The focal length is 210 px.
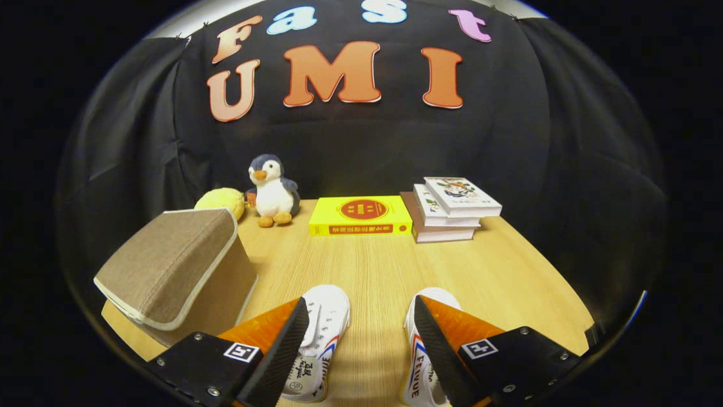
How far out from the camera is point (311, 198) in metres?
0.850

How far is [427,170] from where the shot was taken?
765mm

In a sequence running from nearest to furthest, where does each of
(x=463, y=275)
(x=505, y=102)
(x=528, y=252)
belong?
(x=463, y=275), (x=528, y=252), (x=505, y=102)

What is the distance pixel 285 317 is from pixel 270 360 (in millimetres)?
47

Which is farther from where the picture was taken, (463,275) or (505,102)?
(505,102)

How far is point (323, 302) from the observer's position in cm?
26.7

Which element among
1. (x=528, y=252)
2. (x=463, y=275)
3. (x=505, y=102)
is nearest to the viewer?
(x=463, y=275)

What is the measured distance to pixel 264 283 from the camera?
35.3 centimetres

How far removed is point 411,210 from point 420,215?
1.41 inches

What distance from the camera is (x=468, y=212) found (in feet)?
1.556

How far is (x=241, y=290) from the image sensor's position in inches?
11.31

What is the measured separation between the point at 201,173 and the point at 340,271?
0.959 meters

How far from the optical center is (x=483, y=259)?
40.7 centimetres

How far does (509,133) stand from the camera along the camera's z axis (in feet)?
2.158

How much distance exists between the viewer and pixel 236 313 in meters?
0.250

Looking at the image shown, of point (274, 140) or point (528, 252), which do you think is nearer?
point (528, 252)

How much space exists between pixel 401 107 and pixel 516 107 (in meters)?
0.497

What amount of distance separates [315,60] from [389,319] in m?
0.904

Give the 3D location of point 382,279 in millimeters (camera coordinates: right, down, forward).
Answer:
(39, 163, 371)

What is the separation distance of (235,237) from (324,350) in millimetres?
235

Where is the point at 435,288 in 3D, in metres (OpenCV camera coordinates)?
(0.118, 0.152, 0.295)

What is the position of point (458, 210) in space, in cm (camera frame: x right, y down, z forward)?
(23.5, 1.8, 47.4)

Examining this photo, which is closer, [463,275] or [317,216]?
[463,275]
